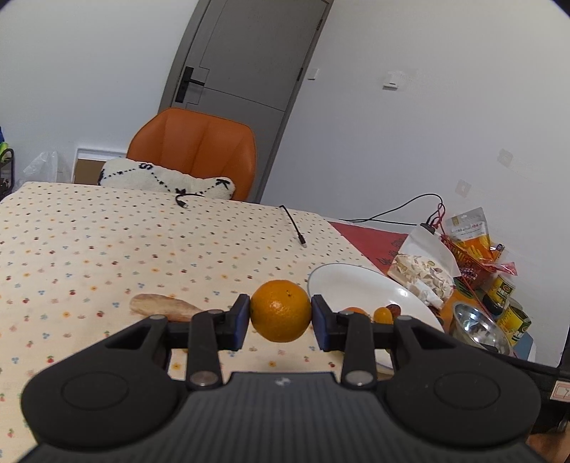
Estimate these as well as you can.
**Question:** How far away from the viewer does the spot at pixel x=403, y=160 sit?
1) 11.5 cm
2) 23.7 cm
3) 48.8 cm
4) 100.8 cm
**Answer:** 4

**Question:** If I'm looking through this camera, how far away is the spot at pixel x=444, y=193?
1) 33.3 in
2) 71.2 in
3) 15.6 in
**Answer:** 1

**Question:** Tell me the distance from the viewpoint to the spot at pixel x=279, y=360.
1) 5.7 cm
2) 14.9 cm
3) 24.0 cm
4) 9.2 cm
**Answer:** 3

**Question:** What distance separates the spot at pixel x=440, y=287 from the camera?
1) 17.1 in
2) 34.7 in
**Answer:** 1

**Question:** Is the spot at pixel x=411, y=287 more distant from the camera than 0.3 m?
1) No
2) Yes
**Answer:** 2

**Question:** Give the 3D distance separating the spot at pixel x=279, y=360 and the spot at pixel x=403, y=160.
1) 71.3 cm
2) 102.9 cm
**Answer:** 2

